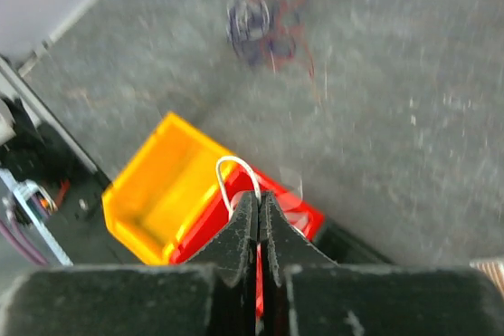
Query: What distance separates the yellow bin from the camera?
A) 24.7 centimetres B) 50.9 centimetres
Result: B)
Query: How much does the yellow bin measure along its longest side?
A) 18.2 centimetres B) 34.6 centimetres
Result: A)
